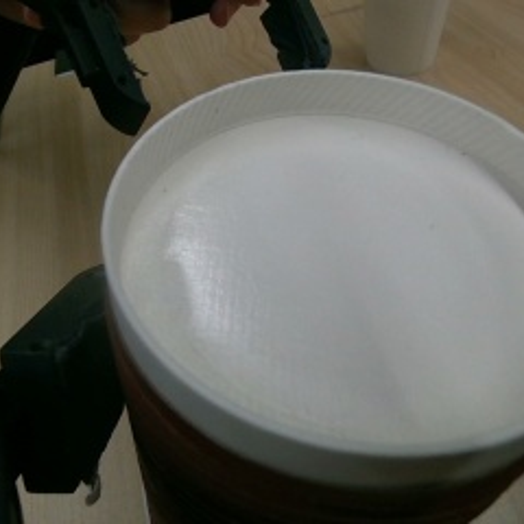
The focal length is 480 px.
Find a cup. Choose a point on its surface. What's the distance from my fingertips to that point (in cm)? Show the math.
Where the fingertips would meet: at (307, 289), depth: about 11.2 cm
Cup: at (405, 22), depth: about 33.8 cm
Ahead = object depth - fingertip depth = 33.8 - 11.2 = 22.6 cm
Right of the fingertips: about 8.8 cm
Down from the fingertips: about -17.7 cm
Distance = sqrt(ahead^2 + right^2 + down^2) = sqrt(22.6^2 + 8.8^2 + (-17.7)^2) = 30.0 cm
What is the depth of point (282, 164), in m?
0.085
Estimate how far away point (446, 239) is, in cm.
7.8
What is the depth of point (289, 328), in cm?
6.7
